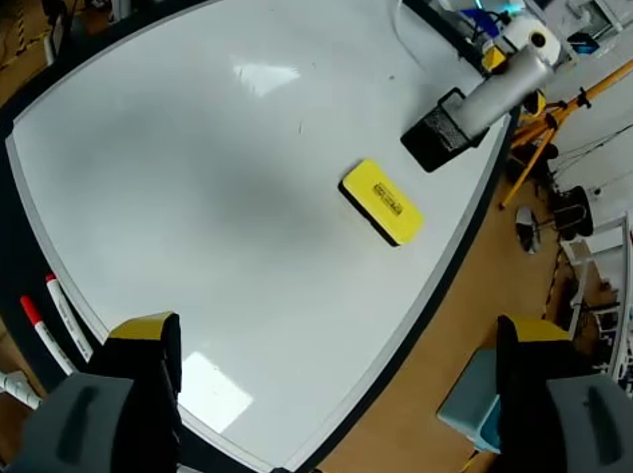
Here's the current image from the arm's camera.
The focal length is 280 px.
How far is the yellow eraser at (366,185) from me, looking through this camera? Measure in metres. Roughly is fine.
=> 0.33 metres.
